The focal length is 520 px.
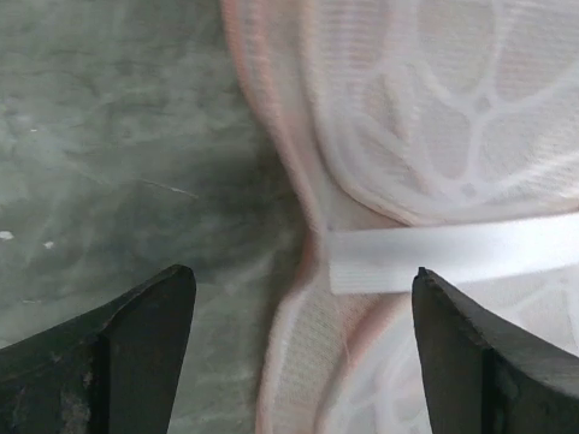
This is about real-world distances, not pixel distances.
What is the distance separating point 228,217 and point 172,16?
61 millimetres

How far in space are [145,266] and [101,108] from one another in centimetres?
5.0

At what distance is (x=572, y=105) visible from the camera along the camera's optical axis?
6.77 inches

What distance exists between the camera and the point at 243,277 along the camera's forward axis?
17.8cm

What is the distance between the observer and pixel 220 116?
0.154m

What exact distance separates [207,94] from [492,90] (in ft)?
0.316

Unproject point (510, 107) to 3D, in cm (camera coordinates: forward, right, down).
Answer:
(17.5, 7.7, -3.8)

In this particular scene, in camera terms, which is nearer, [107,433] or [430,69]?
[107,433]

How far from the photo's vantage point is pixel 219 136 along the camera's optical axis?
0.512 feet

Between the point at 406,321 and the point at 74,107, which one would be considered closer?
the point at 74,107

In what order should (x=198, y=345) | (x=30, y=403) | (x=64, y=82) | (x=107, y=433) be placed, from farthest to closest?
1. (x=198, y=345)
2. (x=64, y=82)
3. (x=107, y=433)
4. (x=30, y=403)

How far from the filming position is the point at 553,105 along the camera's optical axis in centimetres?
17.3

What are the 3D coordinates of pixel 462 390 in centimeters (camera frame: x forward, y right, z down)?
(9.3, 3.2, 3.2)

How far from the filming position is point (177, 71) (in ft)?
0.475

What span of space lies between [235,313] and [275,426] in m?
0.044

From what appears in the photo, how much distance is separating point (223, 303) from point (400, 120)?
8.6 cm

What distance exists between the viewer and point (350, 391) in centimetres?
19.6

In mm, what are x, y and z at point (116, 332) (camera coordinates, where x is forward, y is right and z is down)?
(97, -32, 21)

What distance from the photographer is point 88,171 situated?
0.147m

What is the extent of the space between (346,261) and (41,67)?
0.105m

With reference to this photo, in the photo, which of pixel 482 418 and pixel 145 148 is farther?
pixel 145 148

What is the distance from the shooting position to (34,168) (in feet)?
0.465

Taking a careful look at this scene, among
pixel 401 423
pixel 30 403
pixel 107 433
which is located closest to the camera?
pixel 30 403
